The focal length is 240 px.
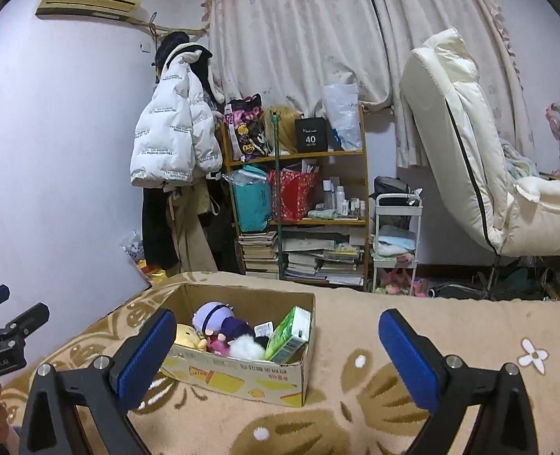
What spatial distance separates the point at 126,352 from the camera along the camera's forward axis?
66 mm

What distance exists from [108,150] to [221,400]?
4.572ft

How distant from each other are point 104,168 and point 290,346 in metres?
1.373

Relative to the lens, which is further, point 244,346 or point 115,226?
point 115,226

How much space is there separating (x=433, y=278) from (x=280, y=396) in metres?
1.344

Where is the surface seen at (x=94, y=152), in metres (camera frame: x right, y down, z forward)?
(-1.023, -0.434, 1.003)

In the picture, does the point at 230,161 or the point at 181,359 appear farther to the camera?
the point at 230,161

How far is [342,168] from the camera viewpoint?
1.299 m

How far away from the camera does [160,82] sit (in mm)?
951

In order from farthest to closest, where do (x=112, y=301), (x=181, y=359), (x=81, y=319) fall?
(x=112, y=301) > (x=81, y=319) > (x=181, y=359)

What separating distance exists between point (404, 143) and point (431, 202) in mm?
388

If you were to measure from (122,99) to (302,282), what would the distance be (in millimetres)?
1554

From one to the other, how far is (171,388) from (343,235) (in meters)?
1.062

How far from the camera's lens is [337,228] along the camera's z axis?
1208mm

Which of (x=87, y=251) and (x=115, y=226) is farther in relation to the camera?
(x=115, y=226)

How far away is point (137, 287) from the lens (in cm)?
128.2

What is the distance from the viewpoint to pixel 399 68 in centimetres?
90.5

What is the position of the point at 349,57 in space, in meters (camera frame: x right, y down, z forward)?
(0.355, -0.879, 0.976)

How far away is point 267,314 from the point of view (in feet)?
1.288

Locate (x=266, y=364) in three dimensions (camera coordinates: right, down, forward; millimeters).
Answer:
(-15, 153, 240)

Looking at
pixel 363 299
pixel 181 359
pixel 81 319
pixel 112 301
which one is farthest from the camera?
pixel 112 301

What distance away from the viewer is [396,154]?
45.22 inches

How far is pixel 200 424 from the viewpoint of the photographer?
242mm
